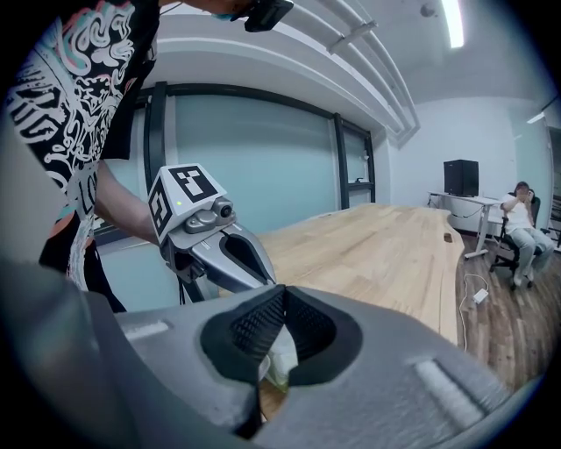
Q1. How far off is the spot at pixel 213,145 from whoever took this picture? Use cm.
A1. 77.7

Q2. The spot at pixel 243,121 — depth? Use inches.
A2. 33.2

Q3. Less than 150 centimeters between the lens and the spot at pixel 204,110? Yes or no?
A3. Yes

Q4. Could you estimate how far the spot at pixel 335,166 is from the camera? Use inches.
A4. 55.8

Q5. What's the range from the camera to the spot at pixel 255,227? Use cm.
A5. 103.6

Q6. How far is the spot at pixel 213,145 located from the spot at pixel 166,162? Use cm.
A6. 32.8

